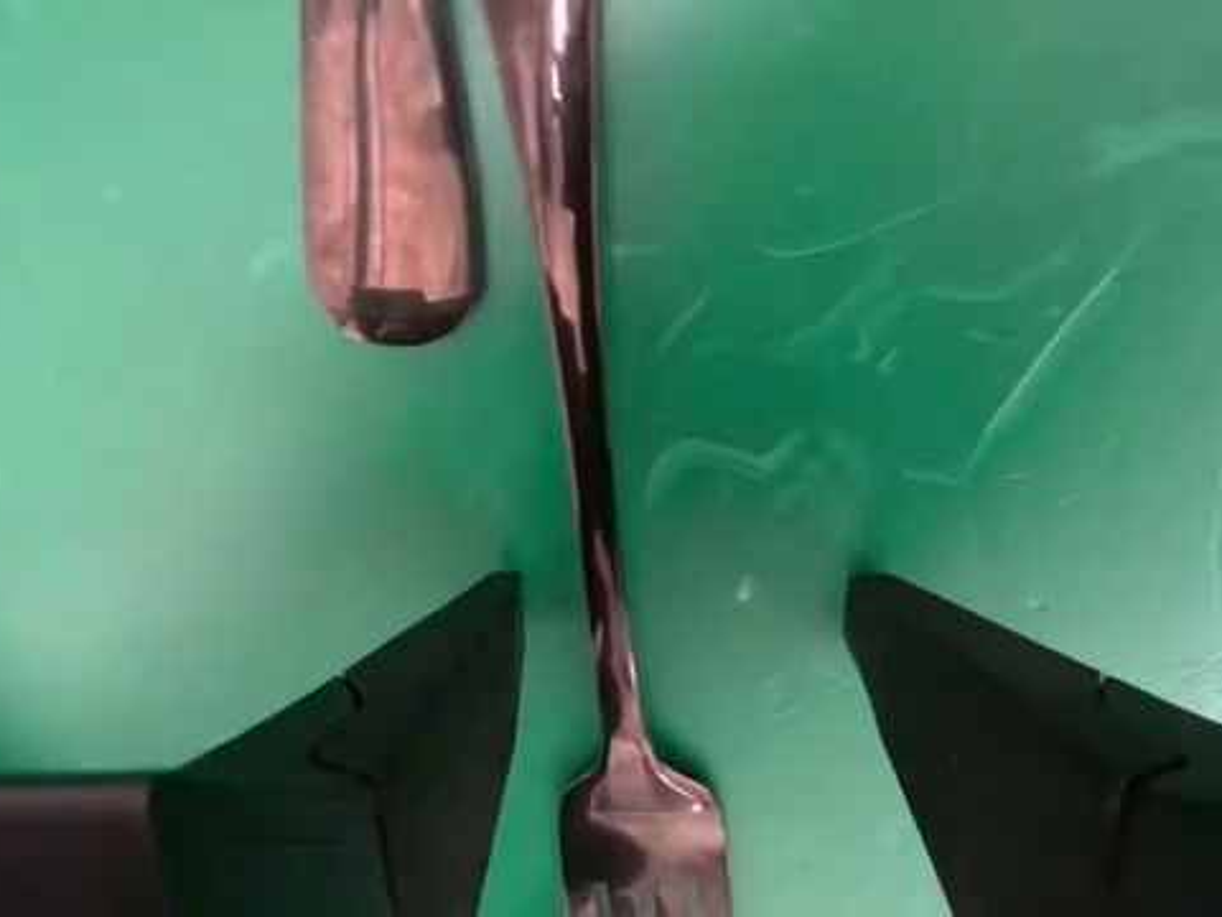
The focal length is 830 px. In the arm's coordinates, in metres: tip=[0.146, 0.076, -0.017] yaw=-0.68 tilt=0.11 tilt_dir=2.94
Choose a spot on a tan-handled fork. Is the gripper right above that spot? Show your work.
Tan-handled fork: at (642, 824)
Where the gripper would land: (695, 610)
Offset right in the picture ≈ -0.006 m
Offset up in the picture ≈ -0.027 m
Picture right, in the arm's axes = (cos(yaw), sin(yaw)) = (cos(-0.68), sin(-0.68)) = (0.778, -0.629)
Picture up, in the arm's axes = (-sin(yaw), cos(yaw)) = (0.629, 0.778)
Move = offset right × picture right + offset up × picture up = -0.006 × (0.778, -0.629) + (-0.027) × (0.629, 0.778) = (-0.022, -0.017) m
Target = tip + move = (0.146, 0.076) + (-0.022, -0.017) = (0.124, 0.059) m
Distance to move = √((-0.022)² + (-0.017)²) = 0.028 m
Lined up (within 0.02 m)? 0.028 ≥ 0.02, so no
